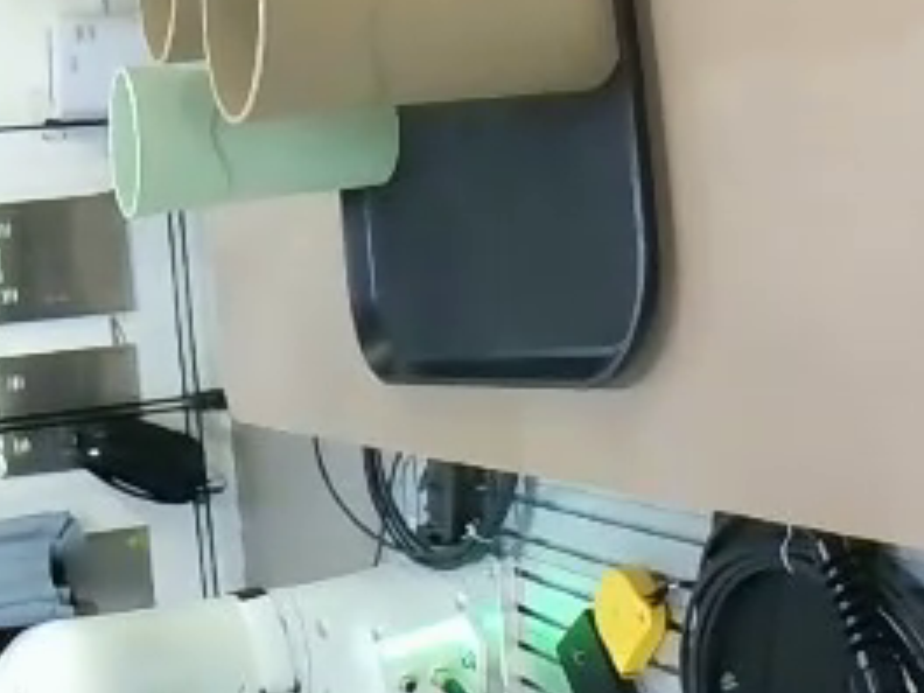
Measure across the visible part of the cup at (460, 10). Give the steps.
Actual size ≈ 16.8 cm
Edge pixels: (204, 10), (614, 10)
Size in pixels = 614 - 204 = 410 px
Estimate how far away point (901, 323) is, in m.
0.376
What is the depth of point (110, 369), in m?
4.329
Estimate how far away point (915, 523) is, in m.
0.380
